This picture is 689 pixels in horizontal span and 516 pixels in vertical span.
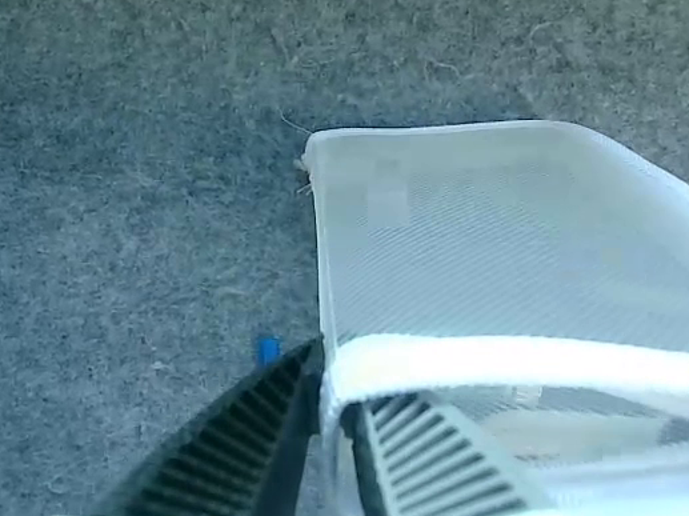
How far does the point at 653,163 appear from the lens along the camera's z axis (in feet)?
0.905

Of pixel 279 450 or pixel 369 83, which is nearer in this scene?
pixel 279 450

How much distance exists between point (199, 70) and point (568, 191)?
169 mm

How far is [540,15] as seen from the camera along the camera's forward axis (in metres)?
0.273

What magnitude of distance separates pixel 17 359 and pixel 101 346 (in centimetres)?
3.7

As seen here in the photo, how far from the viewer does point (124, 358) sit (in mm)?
271

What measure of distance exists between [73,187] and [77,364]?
0.079m

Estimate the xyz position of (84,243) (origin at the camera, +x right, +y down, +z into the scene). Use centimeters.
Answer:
(-11.6, -0.6, 27.0)

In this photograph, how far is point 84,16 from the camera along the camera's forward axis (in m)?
0.269

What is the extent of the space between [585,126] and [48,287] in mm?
252

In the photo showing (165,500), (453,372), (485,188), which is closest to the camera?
(165,500)

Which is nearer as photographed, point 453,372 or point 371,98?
point 453,372

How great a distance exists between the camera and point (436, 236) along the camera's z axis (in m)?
0.243

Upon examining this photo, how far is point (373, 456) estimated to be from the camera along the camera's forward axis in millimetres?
96

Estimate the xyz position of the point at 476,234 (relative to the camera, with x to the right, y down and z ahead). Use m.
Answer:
(0.053, -0.010, 0.243)

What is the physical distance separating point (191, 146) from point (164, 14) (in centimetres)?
5.9

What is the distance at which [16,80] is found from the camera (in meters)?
0.268

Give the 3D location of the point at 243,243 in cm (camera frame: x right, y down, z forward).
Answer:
(-4.6, -0.7, 27.2)

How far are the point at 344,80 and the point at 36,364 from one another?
0.187 m

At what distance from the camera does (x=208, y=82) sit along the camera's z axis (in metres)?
0.270

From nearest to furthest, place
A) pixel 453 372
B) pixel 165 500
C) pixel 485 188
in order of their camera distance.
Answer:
pixel 165 500
pixel 453 372
pixel 485 188

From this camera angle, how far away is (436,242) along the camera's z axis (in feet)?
0.791
